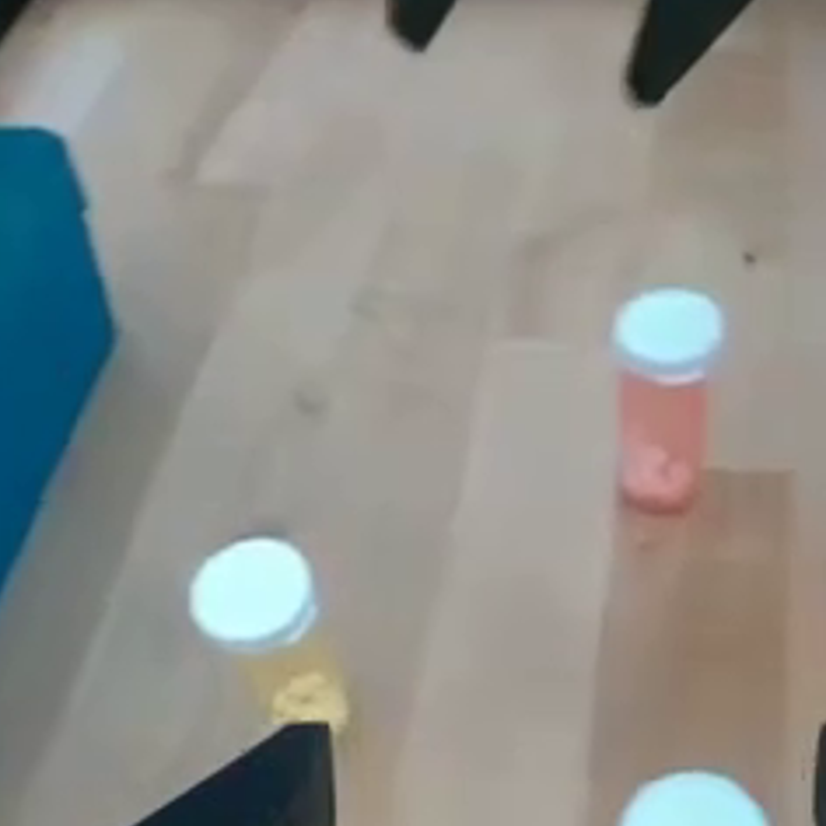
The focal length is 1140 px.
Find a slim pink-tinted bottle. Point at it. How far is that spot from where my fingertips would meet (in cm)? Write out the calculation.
Where the fingertips would meet: pixel (582, 779), depth ≈ 11.0 cm
Slim pink-tinted bottle: pixel (666, 337), depth ≈ 27.3 cm
Ahead = object depth - fingertip depth = 27.3 - 11.0 = 16.3 cm
Right of the fingertips ≈ 3.5 cm
Down from the fingertips ≈ -7.8 cm
Distance = √(ahead² + right² + down²) = √(16.3² + 3.5² + (-7.8)²) = 18.4 cm
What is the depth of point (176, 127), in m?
0.453
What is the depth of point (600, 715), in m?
0.286
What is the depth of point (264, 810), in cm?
8.5
